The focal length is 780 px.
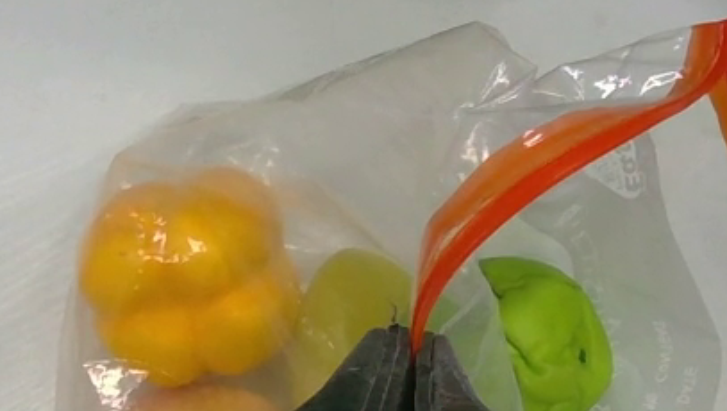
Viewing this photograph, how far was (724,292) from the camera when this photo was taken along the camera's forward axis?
38.8 centimetres

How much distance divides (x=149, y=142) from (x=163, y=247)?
0.315 feet

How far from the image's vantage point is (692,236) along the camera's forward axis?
1.296ft

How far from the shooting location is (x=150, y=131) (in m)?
0.345

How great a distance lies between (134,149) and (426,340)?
235 mm

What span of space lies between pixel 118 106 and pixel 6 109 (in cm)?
4.3

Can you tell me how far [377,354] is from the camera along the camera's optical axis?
12.8 cm

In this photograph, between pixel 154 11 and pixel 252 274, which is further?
pixel 154 11

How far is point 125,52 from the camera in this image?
0.356 meters

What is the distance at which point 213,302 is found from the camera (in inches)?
10.31

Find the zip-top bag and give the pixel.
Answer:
(386, 125)

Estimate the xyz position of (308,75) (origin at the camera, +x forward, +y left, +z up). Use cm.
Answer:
(37.5, 2.5, 6.0)

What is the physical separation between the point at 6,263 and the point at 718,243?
0.338 metres

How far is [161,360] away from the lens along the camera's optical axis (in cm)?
26.0

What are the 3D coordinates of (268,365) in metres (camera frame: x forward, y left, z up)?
(0.267, 0.032, -0.055)

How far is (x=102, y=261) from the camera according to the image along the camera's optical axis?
261 mm

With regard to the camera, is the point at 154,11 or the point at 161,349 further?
the point at 154,11
